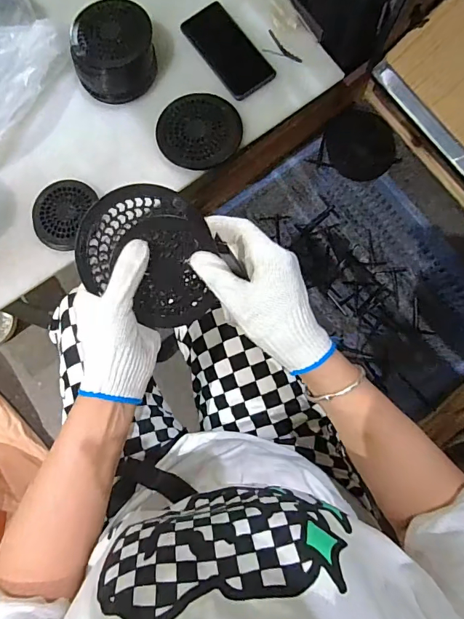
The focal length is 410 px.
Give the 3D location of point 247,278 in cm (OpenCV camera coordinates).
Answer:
(1.3, -2.7, 35.5)

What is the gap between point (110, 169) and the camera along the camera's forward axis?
0.621 metres

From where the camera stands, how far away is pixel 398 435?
37.5 centimetres

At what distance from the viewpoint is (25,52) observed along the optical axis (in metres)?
0.554

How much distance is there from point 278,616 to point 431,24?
748 mm

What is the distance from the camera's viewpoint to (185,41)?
0.640m

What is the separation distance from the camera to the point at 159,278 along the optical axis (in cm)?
37.3

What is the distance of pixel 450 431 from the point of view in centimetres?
65.0

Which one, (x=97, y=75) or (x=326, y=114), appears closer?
(x=97, y=75)

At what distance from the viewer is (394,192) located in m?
0.785

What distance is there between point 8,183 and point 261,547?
600 millimetres

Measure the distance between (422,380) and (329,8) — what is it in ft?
1.994

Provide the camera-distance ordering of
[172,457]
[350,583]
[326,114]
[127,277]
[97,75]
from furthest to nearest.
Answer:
[326,114] → [97,75] → [172,457] → [127,277] → [350,583]

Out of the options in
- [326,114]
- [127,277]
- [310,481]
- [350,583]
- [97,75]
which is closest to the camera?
[350,583]

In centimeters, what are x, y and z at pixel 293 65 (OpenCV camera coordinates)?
(9.2, -37.1, 63.0)

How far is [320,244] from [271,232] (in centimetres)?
9.3

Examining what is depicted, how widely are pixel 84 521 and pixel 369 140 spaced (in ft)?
2.347

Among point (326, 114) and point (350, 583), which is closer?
point (350, 583)

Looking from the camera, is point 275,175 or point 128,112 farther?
point 275,175

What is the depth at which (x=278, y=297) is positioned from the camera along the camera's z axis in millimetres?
347

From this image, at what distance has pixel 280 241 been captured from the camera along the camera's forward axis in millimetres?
770

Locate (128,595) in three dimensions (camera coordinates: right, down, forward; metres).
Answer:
(-0.062, 0.170, 0.248)

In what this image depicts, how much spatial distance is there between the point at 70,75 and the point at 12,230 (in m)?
0.266
